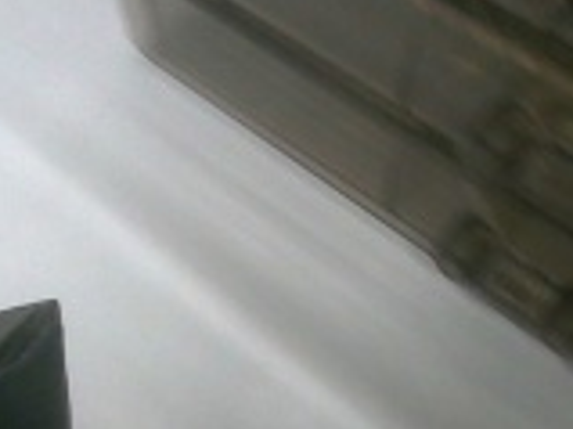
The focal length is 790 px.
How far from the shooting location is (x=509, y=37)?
0.120m

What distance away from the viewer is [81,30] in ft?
0.710

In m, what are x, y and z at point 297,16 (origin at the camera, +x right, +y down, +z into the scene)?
(0.002, -0.038, 0.155)

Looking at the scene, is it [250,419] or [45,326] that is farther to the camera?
[250,419]

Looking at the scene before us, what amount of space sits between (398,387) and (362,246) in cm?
3.4

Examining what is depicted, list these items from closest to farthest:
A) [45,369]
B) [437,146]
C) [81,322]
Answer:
1. [45,369]
2. [437,146]
3. [81,322]

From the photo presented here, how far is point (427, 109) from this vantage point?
0.145m

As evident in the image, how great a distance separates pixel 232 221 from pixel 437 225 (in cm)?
4.7

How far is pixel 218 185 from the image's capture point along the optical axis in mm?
188

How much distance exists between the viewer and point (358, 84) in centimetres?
15.6

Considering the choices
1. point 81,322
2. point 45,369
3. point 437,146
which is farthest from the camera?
point 81,322

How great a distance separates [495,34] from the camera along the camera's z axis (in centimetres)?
12.1

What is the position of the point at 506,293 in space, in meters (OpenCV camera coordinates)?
(0.046, 0.017, 0.162)

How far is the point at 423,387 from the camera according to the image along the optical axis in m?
0.158

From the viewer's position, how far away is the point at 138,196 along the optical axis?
0.187 metres

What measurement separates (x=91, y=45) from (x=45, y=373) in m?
0.146

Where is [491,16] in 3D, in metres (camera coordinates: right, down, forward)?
(0.031, -0.029, 0.119)

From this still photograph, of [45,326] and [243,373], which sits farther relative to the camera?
[243,373]

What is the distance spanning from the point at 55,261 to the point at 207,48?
0.060 metres

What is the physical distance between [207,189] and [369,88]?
5.2 centimetres

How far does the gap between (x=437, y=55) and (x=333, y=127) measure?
0.138 feet

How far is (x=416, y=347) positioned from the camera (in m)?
0.163

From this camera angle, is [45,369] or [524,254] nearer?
[45,369]
